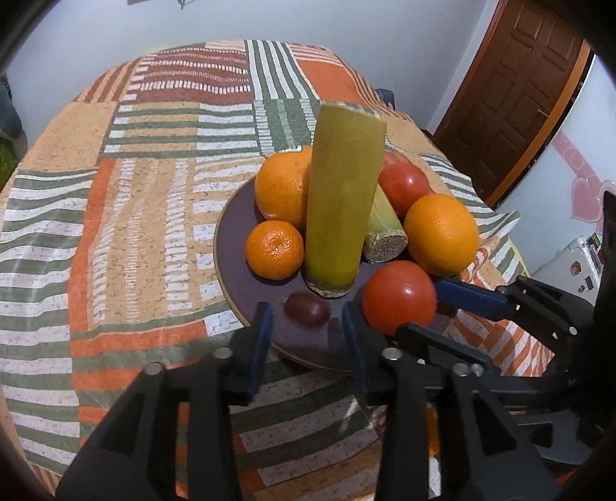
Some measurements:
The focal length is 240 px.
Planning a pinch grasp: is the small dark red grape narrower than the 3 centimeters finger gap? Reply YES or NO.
YES
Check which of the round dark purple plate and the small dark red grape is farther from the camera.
the round dark purple plate
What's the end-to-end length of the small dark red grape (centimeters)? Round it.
3 centimeters
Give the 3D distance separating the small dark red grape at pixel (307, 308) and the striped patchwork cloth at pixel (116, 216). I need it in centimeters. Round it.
18 centimeters
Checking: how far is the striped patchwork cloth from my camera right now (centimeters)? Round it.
15 centimeters
